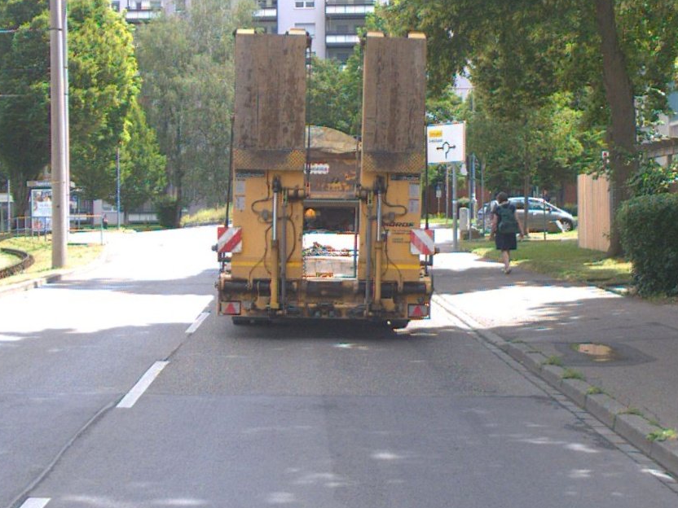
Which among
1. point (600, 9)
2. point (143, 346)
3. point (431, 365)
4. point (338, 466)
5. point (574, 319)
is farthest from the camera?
point (600, 9)

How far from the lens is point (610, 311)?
59.7ft

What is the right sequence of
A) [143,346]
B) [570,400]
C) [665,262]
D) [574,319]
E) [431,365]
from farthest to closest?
[665,262] > [574,319] > [143,346] > [431,365] > [570,400]

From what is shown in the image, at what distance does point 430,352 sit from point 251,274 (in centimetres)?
222

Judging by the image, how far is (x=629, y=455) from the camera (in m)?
8.44

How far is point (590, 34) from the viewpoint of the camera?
1039 inches

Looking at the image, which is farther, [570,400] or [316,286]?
[316,286]

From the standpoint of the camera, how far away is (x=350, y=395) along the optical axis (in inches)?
435

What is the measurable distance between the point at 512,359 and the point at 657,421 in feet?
15.9

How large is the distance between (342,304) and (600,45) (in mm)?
15456

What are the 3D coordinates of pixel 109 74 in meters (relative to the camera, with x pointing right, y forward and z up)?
(-10.93, 62.55, 8.15)

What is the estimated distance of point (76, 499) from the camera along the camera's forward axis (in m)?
6.95

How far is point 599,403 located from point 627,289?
36.2ft

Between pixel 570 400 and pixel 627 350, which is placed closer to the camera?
pixel 570 400

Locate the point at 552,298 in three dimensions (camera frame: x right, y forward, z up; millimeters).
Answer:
(3416, 21114, -674)

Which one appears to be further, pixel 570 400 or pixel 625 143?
pixel 625 143

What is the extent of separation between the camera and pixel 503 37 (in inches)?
1198

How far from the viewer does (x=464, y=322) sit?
1814 cm

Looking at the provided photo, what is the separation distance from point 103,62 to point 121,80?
1.52m

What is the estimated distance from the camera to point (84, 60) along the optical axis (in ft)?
201

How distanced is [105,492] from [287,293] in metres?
7.95

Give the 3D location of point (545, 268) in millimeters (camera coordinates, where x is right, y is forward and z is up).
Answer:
(4374, 27924, -287)

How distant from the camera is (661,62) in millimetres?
28319
